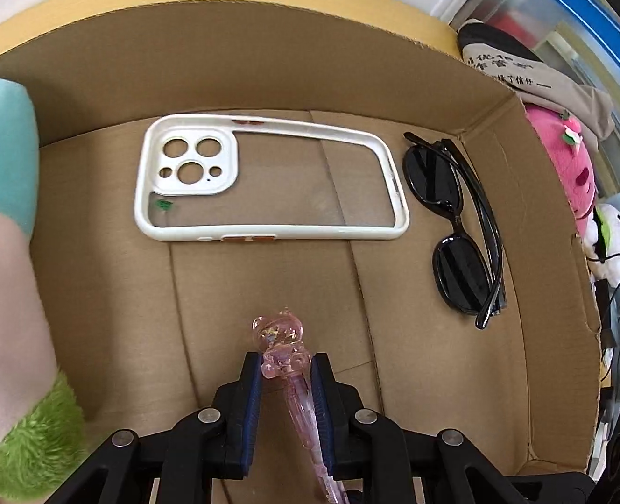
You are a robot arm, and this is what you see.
pixel [223, 383] distance from viewpoint (centimetres):
11
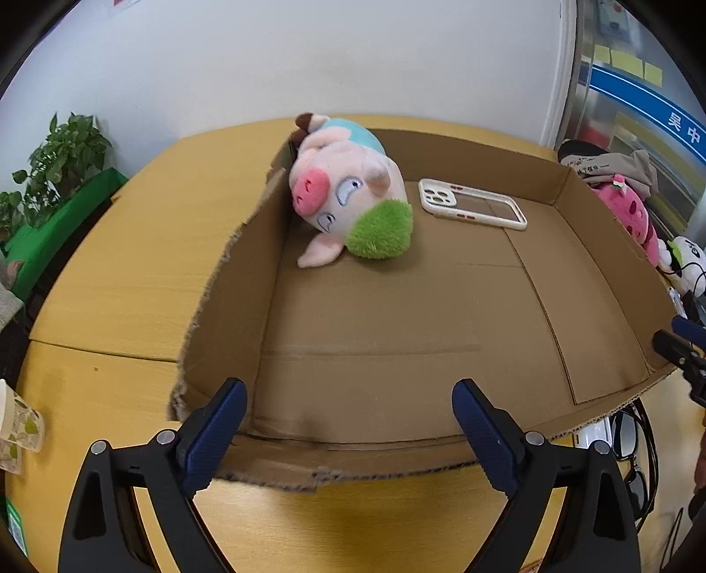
pixel [433, 399] distance from viewpoint (centimetres):
16
